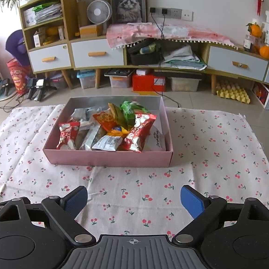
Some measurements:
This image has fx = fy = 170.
Question: How far off is the point at 230,175 from whoever took this picture? Measure in m. Round it. Reply in plain English.
Answer: Roughly 0.30 meters.

Question: I want the one farther from the camera, the point at 255,203 or the cherry-print cloth near 215,149. Reply in plain English.
Answer: The cherry-print cloth near 215,149 lies farther out.

Question: I want to know how far the point at 26,98 is from the pink box near 110,159. Measure in m. Round it. Reply in plain English.
Answer: It comes to 1.35 meters.

Question: I need to know if the pink box near 110,159 is closer than 0.6 meters to the camera. Answer yes or no.
Answer: yes

Question: Straight-line distance, the cherry-print cloth near 215,149 to the point at 50,74? Measure in m. Round it. Reply in plain English.
Answer: approx 1.34 meters

